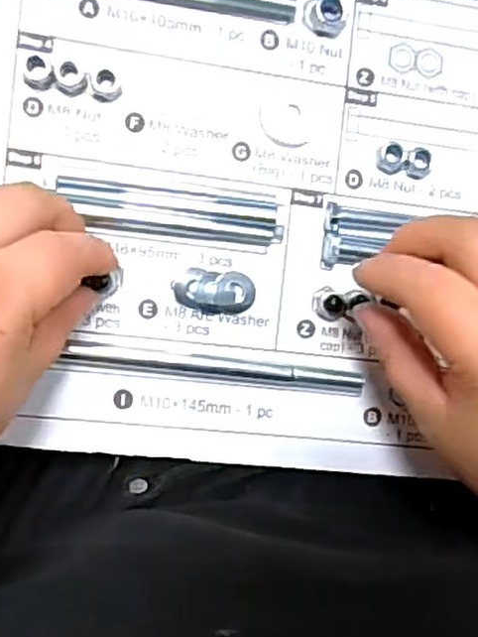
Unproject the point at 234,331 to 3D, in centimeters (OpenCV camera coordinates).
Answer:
(-0.2, 0.6, 32.0)

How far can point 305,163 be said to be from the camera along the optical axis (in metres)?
0.322

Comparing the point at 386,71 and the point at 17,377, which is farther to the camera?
the point at 386,71

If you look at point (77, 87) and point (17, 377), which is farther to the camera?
point (77, 87)

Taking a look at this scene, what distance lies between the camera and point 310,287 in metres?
0.323

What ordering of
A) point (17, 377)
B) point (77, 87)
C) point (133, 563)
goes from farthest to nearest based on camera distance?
1. point (77, 87)
2. point (17, 377)
3. point (133, 563)

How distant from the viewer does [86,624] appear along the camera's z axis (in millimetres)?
187

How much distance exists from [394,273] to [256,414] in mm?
105

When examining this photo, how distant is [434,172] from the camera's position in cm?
32.7

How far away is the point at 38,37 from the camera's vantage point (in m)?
0.308

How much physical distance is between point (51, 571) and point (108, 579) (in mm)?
22

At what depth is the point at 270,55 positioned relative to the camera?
1.050ft

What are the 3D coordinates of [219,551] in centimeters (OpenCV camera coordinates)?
(-0.6, 7.5, 22.0)

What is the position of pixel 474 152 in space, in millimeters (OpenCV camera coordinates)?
(114, -80, 329)

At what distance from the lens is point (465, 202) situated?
1.078 ft

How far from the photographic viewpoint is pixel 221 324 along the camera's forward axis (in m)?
0.319

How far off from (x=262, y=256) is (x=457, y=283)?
107 mm

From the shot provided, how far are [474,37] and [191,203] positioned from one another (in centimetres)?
15.8

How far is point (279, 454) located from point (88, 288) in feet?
0.379

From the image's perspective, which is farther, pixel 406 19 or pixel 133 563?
pixel 406 19

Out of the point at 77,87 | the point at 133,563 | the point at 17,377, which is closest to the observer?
the point at 133,563

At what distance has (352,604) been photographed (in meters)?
0.202

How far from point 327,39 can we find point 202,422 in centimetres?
18.6
